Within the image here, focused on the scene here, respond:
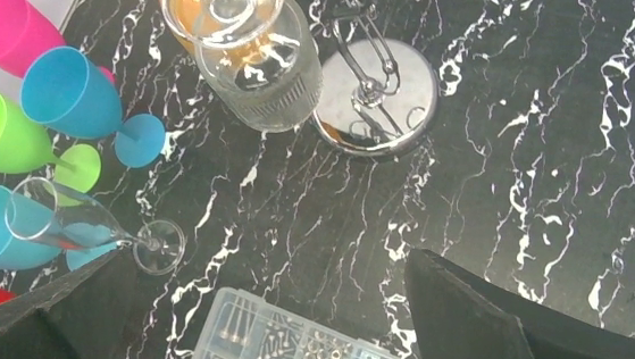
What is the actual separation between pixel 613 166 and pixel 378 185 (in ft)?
0.74

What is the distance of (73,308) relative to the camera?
101 mm

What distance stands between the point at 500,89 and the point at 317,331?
32.0cm

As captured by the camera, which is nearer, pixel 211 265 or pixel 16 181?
pixel 211 265

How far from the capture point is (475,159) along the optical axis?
531 mm

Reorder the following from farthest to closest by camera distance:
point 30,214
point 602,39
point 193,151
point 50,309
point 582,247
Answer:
point 193,151
point 602,39
point 582,247
point 30,214
point 50,309

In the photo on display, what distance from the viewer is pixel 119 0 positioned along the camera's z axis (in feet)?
2.34

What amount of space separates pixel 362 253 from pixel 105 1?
539 millimetres

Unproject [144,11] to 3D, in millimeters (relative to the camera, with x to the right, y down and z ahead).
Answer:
(-248, -241, 695)

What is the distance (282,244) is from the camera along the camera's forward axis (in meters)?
0.55

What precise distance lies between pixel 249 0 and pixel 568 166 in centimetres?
39.6

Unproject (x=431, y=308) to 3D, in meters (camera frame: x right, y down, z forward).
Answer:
(0.029, 0.033, 0.127)

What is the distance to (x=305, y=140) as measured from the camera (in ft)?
1.91

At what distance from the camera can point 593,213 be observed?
49.2cm

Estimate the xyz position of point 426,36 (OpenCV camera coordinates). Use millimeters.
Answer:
(124, -164, 584)

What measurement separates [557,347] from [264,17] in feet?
0.67

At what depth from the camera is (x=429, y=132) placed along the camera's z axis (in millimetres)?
550

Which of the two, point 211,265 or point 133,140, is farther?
point 133,140

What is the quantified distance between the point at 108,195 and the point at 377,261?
355mm

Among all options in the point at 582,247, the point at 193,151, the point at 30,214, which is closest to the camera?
the point at 30,214

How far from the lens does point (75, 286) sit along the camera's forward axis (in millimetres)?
104

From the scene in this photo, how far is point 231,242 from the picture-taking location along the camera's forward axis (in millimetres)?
565

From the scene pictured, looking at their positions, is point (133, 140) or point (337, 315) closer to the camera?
point (337, 315)
